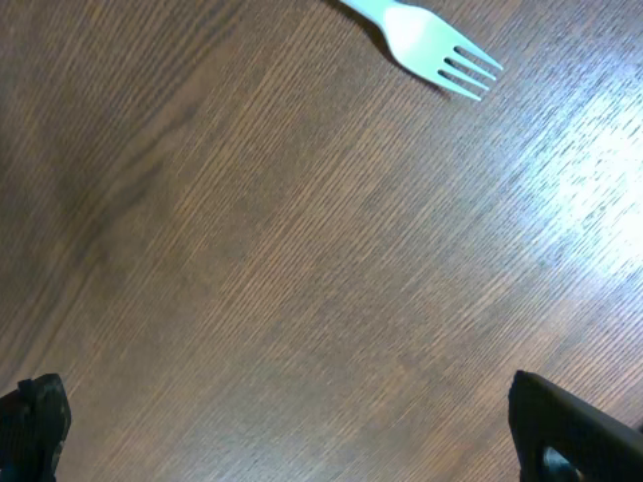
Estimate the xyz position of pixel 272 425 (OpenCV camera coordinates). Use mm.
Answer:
(-31, 115, 269)

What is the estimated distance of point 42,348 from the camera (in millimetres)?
250

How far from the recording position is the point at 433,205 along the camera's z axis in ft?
0.77

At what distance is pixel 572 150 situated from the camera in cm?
23.1

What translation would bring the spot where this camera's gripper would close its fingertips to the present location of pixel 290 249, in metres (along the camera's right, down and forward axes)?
(-0.008, -0.030, 0.144)

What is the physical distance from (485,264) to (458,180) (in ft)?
0.16

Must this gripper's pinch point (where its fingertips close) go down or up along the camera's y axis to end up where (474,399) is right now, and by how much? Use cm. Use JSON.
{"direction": "down", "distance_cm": 6.0}

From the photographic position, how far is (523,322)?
0.26 meters

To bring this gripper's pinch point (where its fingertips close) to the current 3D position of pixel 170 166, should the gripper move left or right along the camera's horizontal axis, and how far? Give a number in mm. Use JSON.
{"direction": "left", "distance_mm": 70}

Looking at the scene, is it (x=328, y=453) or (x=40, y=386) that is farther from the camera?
(x=328, y=453)

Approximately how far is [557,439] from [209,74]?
202mm

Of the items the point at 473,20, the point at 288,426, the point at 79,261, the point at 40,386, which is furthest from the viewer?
the point at 288,426

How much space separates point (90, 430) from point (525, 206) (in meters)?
0.29

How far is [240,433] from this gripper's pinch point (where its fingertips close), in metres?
0.20

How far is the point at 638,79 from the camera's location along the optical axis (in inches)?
8.77

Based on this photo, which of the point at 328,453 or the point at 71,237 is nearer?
the point at 71,237

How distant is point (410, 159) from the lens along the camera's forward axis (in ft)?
0.75

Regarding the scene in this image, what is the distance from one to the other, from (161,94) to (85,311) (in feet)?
0.44

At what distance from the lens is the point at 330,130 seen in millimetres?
223

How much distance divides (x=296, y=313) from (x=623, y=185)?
0.18 meters

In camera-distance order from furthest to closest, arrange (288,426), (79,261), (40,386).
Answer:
(288,426)
(79,261)
(40,386)

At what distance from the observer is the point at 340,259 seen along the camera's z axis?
0.24 metres

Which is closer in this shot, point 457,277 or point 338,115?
point 338,115

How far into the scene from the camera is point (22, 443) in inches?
2.93

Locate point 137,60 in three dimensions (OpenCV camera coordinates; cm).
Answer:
(-9.3, -9.1, 20.9)

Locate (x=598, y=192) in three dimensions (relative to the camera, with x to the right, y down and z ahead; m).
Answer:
(0.141, -0.025, 0.237)

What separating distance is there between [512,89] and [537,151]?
0.03 m
